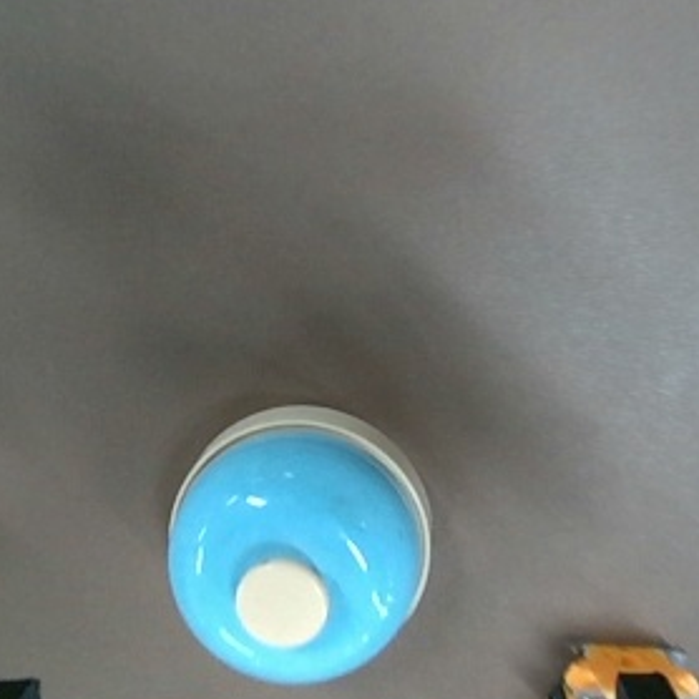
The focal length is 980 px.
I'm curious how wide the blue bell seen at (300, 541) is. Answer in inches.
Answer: 2.3 inches
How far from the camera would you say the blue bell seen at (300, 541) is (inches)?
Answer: 8.1 inches
